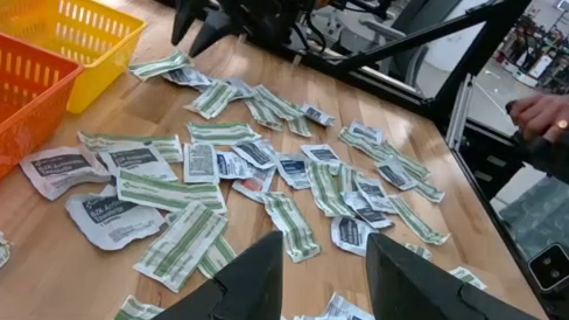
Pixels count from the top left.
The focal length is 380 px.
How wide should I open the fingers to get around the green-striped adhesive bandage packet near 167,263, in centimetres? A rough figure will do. ~3cm
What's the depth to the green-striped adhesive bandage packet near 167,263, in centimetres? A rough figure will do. ~27cm
